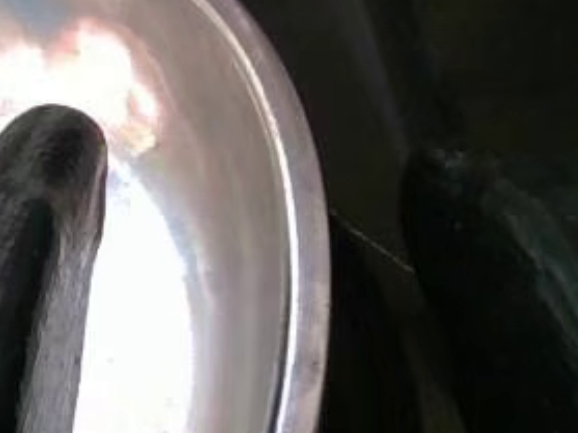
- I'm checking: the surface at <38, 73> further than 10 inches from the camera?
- no
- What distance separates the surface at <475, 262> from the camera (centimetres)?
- about 8 centimetres
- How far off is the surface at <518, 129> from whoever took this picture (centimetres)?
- about 14 centimetres
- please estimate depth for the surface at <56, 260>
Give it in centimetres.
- about 7 centimetres
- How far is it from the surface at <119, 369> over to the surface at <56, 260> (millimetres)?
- about 66 millimetres
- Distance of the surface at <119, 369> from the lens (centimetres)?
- about 13 centimetres
